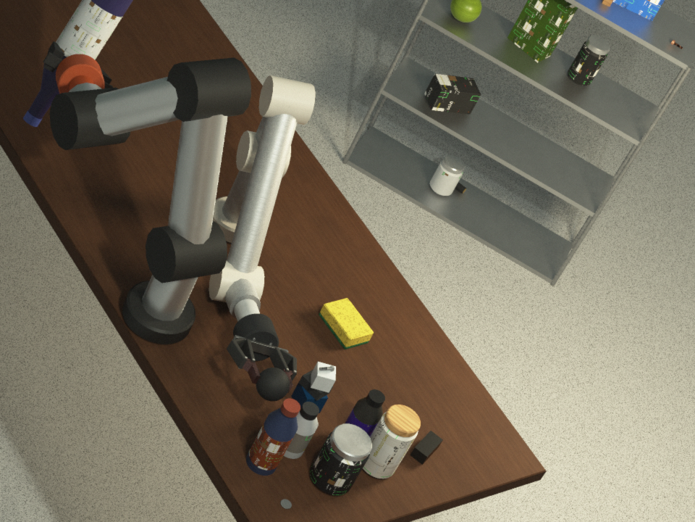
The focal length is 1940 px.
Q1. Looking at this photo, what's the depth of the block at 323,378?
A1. It's about 10.7 ft away.

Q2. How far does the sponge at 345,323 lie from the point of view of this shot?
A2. That's 11.6 ft.

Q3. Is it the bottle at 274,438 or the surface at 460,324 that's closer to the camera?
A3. The bottle at 274,438 is nearer the lens.

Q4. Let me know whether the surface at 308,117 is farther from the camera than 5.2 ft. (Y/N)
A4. Y.

